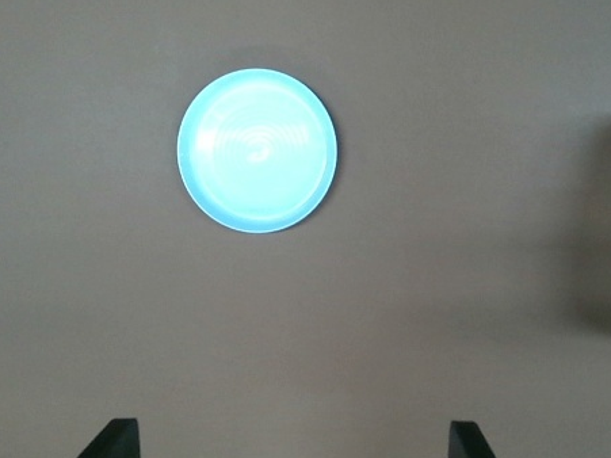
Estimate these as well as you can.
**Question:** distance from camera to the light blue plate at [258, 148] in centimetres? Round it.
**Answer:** 62

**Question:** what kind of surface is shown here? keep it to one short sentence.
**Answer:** it's a plain, smooth, grayish-brown surface.

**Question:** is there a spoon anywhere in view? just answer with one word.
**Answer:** no

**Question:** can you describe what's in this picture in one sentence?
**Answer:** a round, light blue plate sits on a plain grayish surface, with two dark gripper tips poking in at the bottom edge and a dark shadow on the right.

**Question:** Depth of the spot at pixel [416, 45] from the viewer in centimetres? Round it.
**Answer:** 59

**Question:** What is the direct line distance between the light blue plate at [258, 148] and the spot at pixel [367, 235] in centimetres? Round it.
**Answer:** 16

